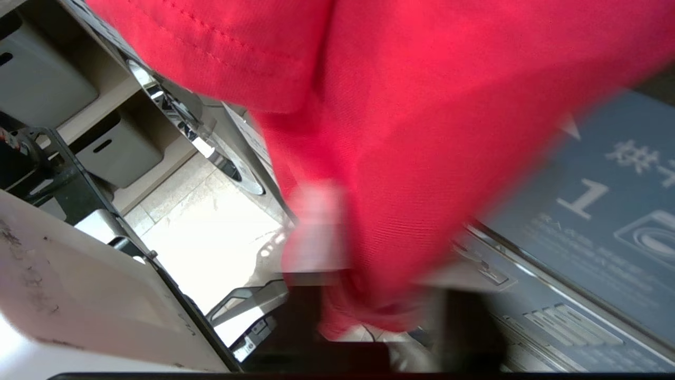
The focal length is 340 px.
Prompt: How far is the surface at (193, 228) located from the surface at (638, 219)?
Response: 149.0 centimeters

Prompt: Tell me whether the surface at (638, 219) is closer to the camera than the surface at (493, 265). Write 1 for yes and 0 for no.
Response: 1

Prompt: Relative to the camera, is the surface at (630, 357) farther off than the surface at (193, 228)? Write 1 for yes and 0 for no.
Response: 0

Prompt: Of the surface at (599, 152) and the surface at (596, 315), which one is farther from the camera?
Response: That's the surface at (596, 315).

Prompt: how far away is the surface at (601, 290) from the camera in this shot
Response: It's 12.4 centimeters away.

